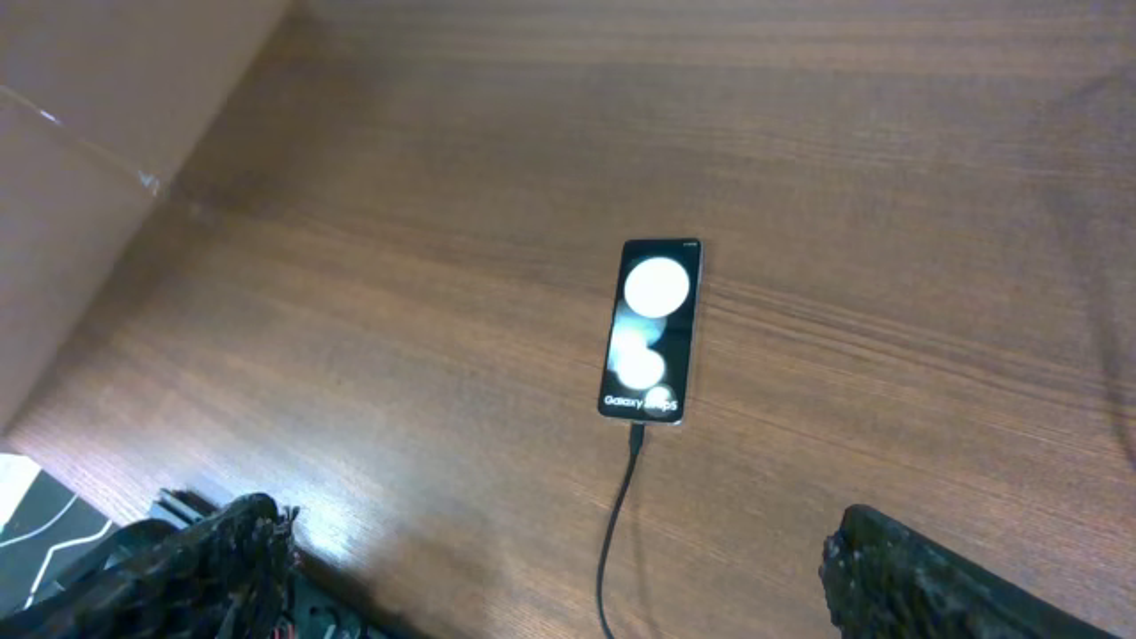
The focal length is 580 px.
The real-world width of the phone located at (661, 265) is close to 2.7 in.
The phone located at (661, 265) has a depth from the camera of 20.0 in.
